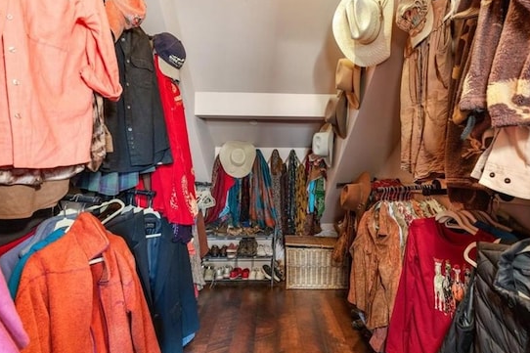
Operator: At what distance from the camera does the white straw cowboy hat at (x=366, y=21) appear?
Robot: 1.46 meters.
Operator: What is the depth value of the wicker basket?
Robot: 2.81 meters.
Operator: Depth reading at the hanging scarf at (x=291, y=192)?
Robot: 3.13 meters.
Operator: For the spot at pixel (x=247, y=231) and the spot at pixel (x=303, y=64), which is farther from the camera?
Robot: The spot at pixel (x=247, y=231).
